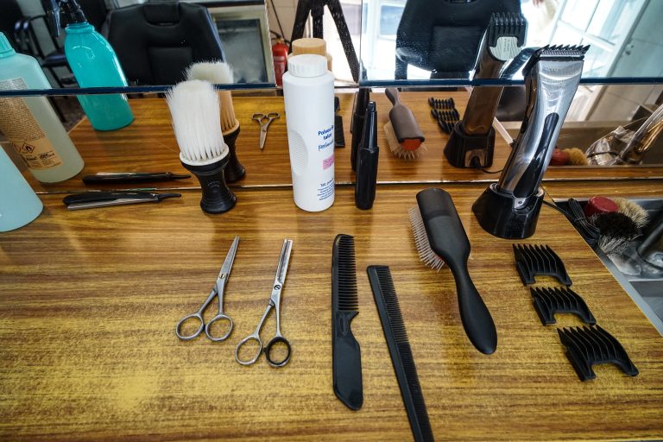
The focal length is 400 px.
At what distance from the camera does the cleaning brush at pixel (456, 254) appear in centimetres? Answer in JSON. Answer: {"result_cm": 43.9}
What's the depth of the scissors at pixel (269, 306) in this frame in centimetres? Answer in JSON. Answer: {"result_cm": 43.3}
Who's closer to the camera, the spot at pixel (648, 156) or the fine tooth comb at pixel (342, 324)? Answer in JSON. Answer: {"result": "fine tooth comb at pixel (342, 324)"}
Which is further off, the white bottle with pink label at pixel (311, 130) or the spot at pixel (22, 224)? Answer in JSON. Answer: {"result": "spot at pixel (22, 224)"}
